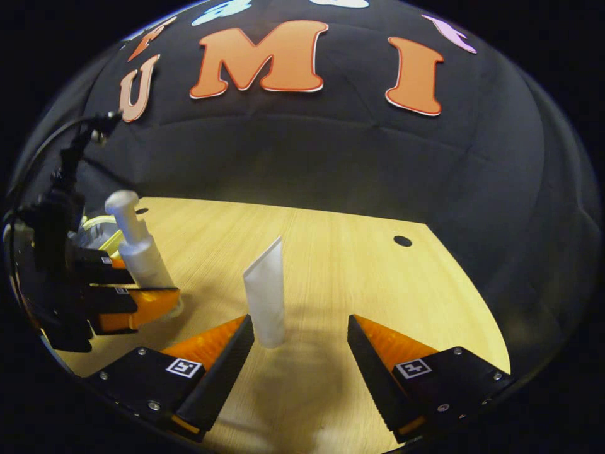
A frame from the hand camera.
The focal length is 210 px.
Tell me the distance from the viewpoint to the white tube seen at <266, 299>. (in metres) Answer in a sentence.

The white tube seen at <266, 299> lies at roughly 0.183m from the camera.

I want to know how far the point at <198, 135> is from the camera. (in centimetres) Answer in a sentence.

Looking through the camera, the point at <198, 135> is about 48.1cm away.

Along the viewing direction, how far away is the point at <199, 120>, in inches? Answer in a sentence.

From the viewpoint of this photo, the point at <199, 120> is 17.7in away.

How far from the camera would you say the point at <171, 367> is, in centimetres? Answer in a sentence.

The z-distance from the camera to the point at <171, 367> is 5.5cm.

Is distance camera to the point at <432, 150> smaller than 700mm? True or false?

True

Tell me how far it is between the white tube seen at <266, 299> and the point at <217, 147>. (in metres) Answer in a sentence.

The direct distance between the white tube seen at <266, 299> and the point at <217, 147> works out to 0.515m.

